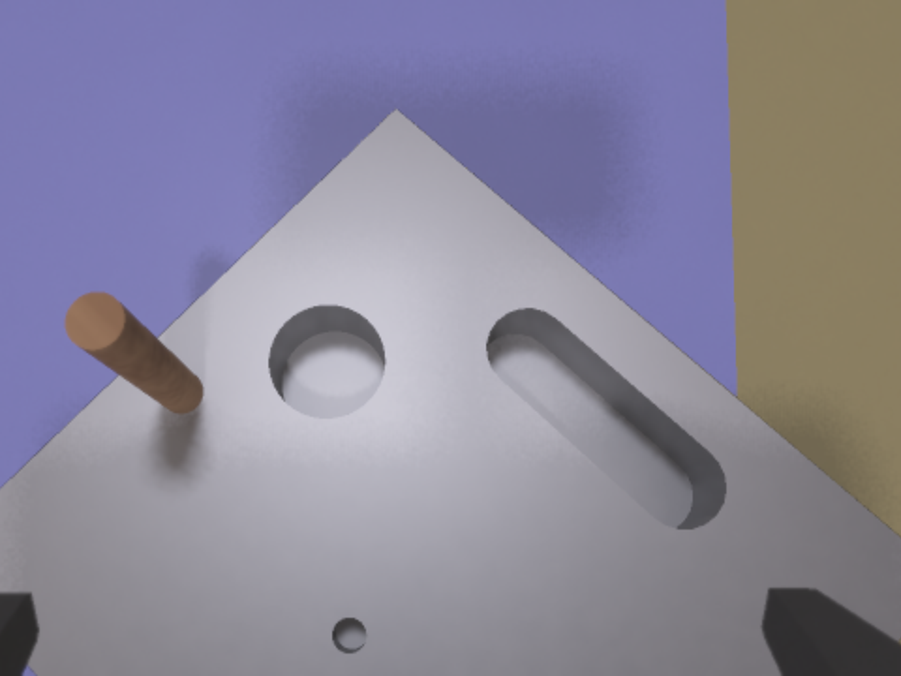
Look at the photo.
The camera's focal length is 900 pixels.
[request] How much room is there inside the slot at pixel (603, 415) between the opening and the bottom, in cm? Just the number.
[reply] 2.2
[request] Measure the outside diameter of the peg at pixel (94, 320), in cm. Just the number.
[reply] 0.9
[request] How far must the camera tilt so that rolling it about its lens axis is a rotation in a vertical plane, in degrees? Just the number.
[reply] 75
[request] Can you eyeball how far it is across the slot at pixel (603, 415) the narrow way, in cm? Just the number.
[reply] 1.8
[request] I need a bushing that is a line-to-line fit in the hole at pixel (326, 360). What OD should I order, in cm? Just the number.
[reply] 2.6
